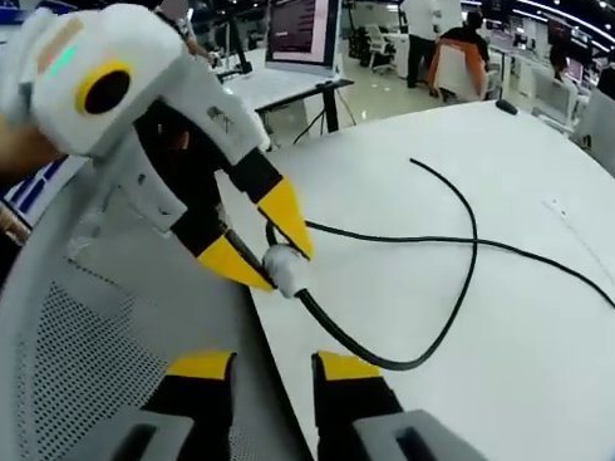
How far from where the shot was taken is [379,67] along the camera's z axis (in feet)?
13.150

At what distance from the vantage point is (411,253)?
1.131ft

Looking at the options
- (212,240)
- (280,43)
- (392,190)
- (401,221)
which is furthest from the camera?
(280,43)

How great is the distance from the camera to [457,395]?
0.204m

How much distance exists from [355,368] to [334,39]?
57.8 cm

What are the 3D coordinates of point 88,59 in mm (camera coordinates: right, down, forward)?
(-76, -64, 55)

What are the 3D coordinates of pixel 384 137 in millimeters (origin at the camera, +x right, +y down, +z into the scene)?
(189, -222, 592)

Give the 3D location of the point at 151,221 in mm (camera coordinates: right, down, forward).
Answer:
(-82, -5, 123)

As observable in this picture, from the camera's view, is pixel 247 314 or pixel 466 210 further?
pixel 466 210

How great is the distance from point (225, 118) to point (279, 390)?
25.6 centimetres

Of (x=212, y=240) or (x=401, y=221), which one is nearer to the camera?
(x=212, y=240)

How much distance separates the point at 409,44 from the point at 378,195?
3.628 metres

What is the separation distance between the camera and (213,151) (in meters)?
0.125

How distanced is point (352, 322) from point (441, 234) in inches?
7.63

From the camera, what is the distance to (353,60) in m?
4.424

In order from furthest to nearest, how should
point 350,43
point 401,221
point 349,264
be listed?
1. point 350,43
2. point 401,221
3. point 349,264

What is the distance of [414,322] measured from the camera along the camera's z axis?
0.898 ft

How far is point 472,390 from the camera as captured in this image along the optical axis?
20.3cm

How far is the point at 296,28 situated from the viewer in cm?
52.5

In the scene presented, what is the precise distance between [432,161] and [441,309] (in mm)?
340

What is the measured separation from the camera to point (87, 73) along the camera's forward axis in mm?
57

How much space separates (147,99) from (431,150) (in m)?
0.574

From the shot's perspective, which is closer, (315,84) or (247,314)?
(247,314)
